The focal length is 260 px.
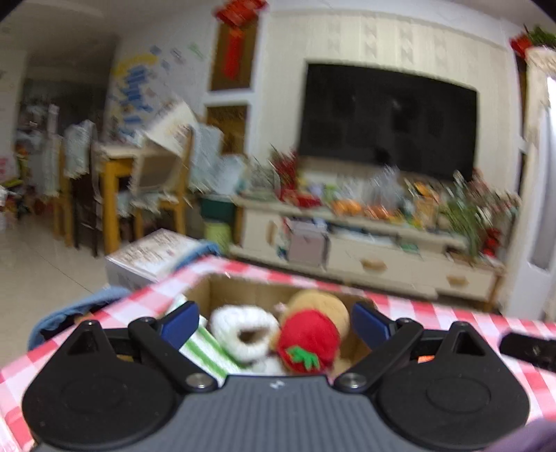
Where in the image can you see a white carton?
(153, 257)

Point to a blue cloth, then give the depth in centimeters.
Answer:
(80, 306), 33.3 centimeters

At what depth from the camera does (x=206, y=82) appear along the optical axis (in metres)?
1.78

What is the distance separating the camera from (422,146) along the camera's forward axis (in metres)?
1.35

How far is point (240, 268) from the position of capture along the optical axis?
0.60 meters

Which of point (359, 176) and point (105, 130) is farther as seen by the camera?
point (105, 130)

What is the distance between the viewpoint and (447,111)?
121.8 cm

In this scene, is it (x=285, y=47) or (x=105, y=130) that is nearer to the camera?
(x=285, y=47)

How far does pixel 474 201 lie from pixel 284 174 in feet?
4.12

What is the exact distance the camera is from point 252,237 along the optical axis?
5.314ft

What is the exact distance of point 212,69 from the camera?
1.73 m

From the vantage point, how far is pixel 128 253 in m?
0.59

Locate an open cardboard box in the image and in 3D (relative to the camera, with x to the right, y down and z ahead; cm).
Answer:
(243, 285), at (-4.2, 5.3, 32.4)

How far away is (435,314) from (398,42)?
5.876 feet

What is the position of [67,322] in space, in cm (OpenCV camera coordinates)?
(-33.8, 12.6, 30.1)

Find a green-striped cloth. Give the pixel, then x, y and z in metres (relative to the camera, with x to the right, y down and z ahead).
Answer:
(205, 351), at (-0.070, 0.105, 0.232)

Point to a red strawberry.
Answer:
[307,339]

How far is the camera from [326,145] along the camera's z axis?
5.116 ft

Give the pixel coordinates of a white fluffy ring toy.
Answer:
[243,330]

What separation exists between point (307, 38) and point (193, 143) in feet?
3.74

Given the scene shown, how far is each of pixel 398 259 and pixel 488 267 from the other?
1.952 feet

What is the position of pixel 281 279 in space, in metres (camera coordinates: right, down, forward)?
(0.012, 0.079, 0.567)

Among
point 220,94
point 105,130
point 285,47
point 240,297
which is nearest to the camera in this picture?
point 240,297
